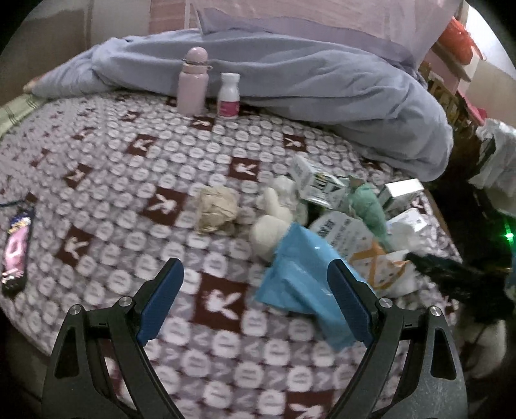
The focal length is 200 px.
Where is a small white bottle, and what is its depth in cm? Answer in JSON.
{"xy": [229, 95], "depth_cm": 37.4}
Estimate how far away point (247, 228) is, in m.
0.249
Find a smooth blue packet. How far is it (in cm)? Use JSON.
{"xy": [296, 277], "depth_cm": 17.0}
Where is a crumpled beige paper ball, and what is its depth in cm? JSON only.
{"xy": [215, 209], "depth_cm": 21.8}
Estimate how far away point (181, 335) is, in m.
0.148
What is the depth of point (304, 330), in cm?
17.0
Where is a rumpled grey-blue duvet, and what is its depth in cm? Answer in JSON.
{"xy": [322, 96], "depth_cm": 34.9}
